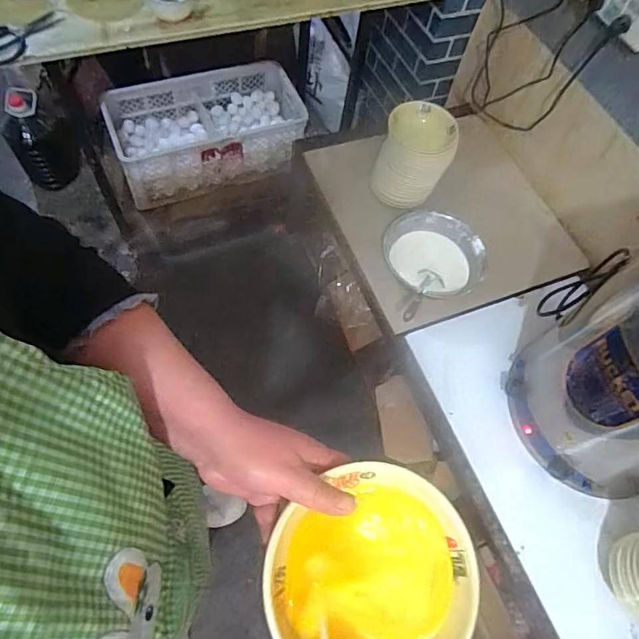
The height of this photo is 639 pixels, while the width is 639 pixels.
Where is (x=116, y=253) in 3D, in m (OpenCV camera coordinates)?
(-0.717, -0.233, 1.705)

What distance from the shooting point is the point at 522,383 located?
1.073 metres

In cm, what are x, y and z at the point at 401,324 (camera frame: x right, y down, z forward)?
(19.4, 1.2, 115.2)

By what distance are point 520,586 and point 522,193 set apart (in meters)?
0.999

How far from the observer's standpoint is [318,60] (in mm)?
1771

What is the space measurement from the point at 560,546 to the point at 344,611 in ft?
2.622

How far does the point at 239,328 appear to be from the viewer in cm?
168.9

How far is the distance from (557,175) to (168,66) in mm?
1587

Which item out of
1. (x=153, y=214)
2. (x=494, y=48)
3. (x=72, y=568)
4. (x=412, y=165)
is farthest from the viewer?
(x=153, y=214)

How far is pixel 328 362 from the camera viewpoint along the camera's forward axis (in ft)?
5.167

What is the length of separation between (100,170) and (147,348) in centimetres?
149.6

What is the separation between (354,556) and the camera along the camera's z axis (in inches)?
14.94

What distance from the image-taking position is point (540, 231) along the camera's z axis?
1.349 m

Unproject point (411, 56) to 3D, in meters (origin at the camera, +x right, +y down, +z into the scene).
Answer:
(0.292, -0.837, 1.539)

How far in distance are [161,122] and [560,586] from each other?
181.5 cm

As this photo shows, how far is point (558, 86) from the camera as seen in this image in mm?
1185

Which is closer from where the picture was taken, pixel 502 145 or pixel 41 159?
pixel 502 145

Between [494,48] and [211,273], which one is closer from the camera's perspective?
[494,48]

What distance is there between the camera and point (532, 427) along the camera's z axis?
1.016 m

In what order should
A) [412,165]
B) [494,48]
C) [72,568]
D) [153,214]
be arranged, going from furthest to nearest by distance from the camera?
[153,214] → [494,48] → [412,165] → [72,568]

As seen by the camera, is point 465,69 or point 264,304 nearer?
point 465,69

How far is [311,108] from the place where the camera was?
1.991 m

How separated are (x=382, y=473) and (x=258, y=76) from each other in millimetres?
1744
